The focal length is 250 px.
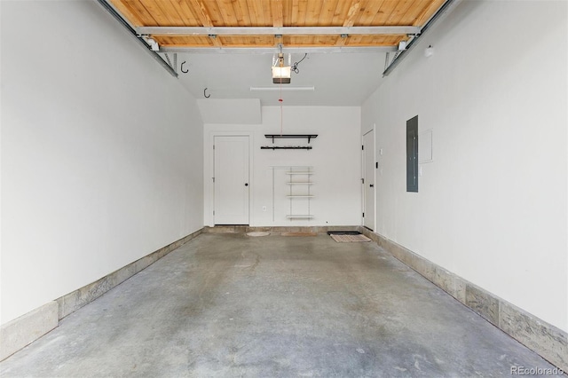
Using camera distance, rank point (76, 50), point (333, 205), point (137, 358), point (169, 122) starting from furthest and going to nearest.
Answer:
point (333, 205) > point (169, 122) > point (76, 50) > point (137, 358)

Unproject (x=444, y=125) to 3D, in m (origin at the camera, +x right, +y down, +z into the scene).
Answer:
(1.66, -0.66, 2.63)

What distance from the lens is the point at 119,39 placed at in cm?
270

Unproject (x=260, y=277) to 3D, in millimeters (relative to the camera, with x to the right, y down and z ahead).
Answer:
(-269, 1009, 2904)

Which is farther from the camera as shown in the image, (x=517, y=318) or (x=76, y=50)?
(x=76, y=50)

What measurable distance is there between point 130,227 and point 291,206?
3708mm

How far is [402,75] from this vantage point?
3611 mm

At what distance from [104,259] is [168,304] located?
2.71ft

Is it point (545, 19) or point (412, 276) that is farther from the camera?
point (412, 276)

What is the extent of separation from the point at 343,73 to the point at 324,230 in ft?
11.1

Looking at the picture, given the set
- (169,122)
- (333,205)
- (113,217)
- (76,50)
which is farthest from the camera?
(333,205)

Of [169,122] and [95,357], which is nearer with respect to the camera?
[95,357]

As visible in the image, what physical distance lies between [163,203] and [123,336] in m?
2.30

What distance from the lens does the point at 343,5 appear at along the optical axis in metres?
2.38

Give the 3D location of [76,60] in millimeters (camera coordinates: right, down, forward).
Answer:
(-1749, -1083, 2146)

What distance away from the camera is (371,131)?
5.15 meters

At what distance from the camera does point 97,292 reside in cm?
233

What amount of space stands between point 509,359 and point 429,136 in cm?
215

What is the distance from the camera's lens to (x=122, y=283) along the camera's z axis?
2.68m

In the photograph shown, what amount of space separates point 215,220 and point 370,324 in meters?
4.71

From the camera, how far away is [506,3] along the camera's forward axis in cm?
185

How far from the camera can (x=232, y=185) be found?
6.05 metres

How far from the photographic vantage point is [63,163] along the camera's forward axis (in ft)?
6.56
